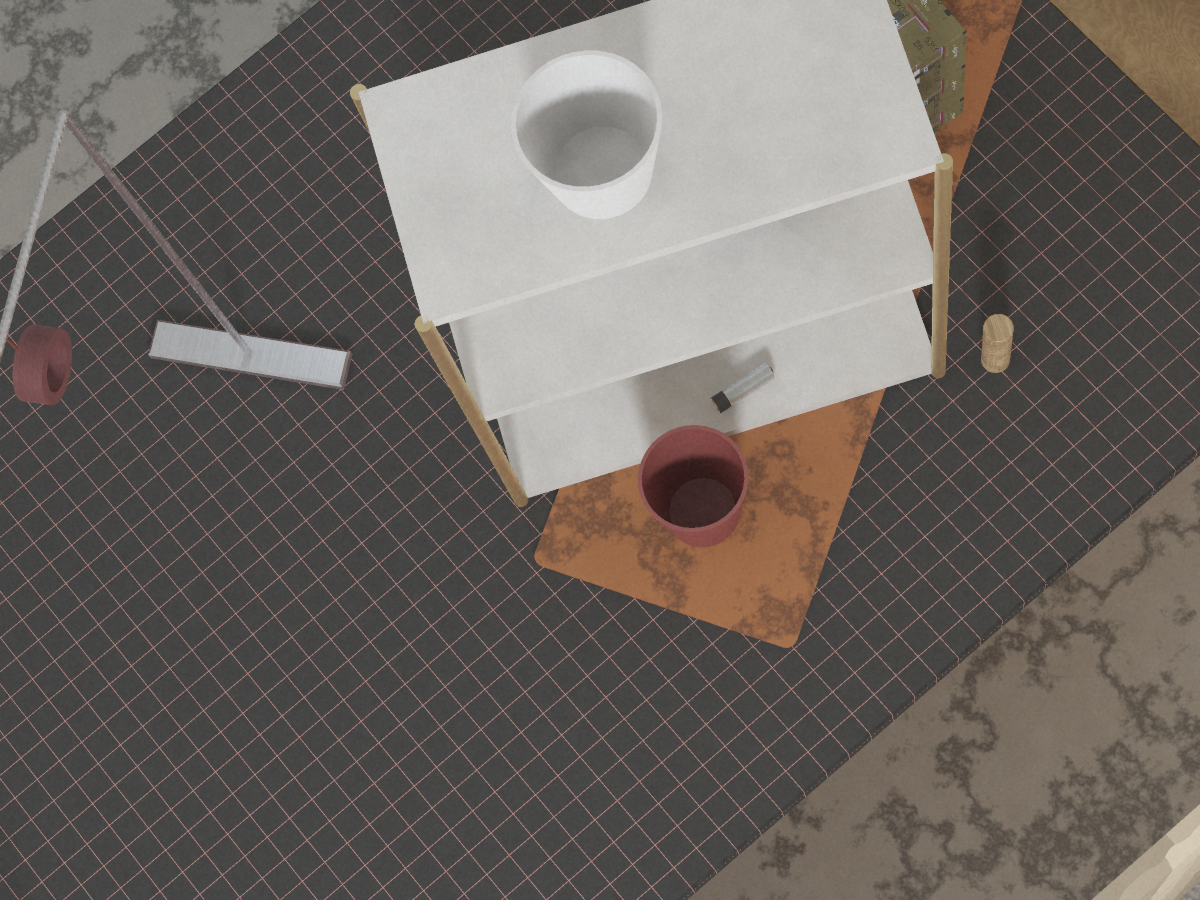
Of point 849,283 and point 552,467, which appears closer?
point 849,283

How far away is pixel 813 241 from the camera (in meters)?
1.810

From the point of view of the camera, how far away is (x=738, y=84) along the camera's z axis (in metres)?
1.627

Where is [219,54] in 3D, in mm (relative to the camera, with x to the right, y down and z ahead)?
(-422, -438, 2902)

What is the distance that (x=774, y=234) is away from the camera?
181.4cm

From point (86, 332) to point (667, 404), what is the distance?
47.4 cm

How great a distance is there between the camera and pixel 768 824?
6.314 feet

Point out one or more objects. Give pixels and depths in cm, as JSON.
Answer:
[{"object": "cylinder", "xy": [997, 343], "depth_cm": 192.6}]

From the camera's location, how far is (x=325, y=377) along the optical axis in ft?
6.703

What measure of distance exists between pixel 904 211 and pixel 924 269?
4.5 centimetres

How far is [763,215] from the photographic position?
160.1 cm

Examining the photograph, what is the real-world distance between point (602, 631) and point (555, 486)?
0.385 feet

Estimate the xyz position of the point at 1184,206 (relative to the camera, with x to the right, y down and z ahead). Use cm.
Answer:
(45.0, -18.7, 201.4)

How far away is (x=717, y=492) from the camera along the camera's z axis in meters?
1.986

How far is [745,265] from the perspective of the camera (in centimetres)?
181.0

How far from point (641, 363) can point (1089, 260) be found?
0.416m

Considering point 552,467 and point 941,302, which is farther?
point 552,467

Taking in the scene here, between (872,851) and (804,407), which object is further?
(872,851)
